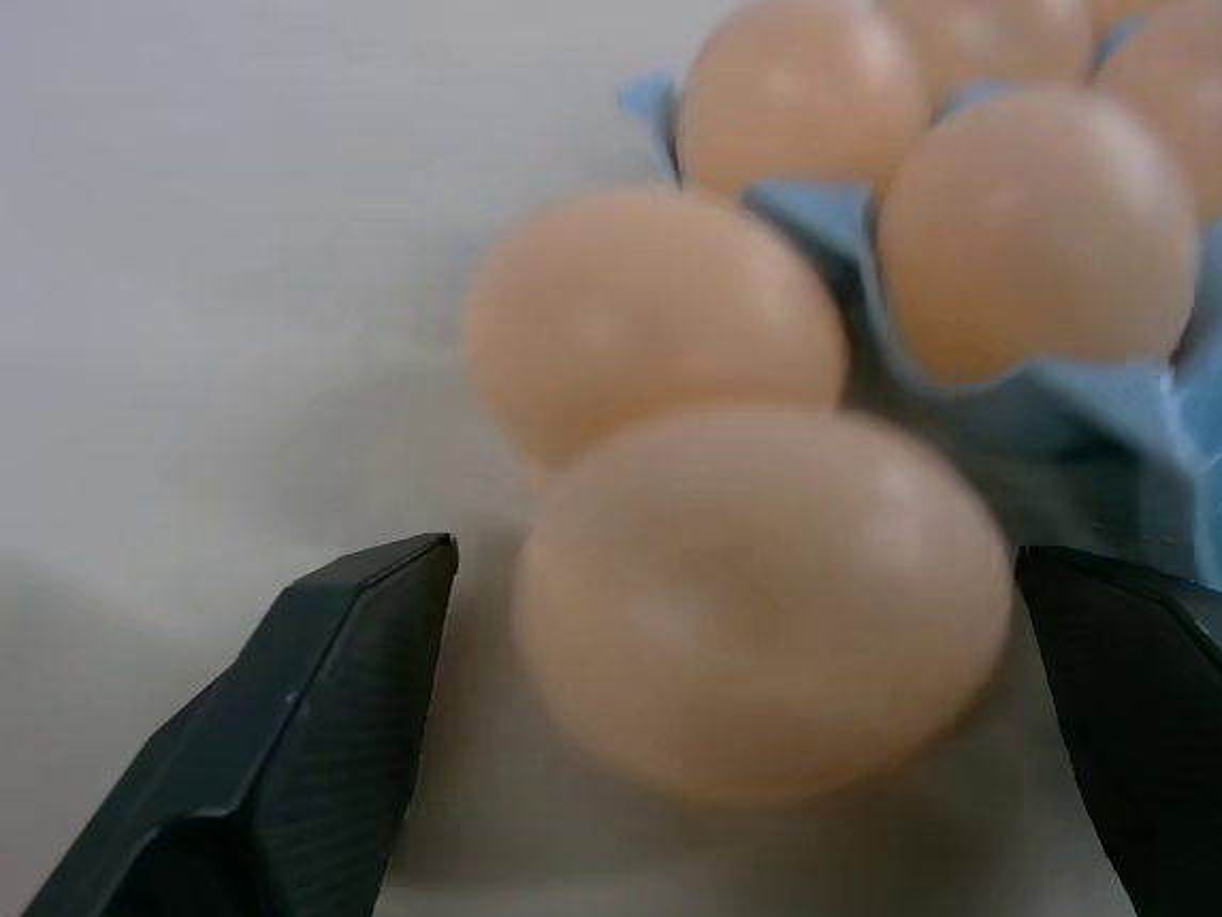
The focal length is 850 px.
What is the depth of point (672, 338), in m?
0.089
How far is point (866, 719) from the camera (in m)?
0.070
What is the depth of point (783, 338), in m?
0.093
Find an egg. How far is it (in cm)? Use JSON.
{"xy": [632, 303], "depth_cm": 9.0}
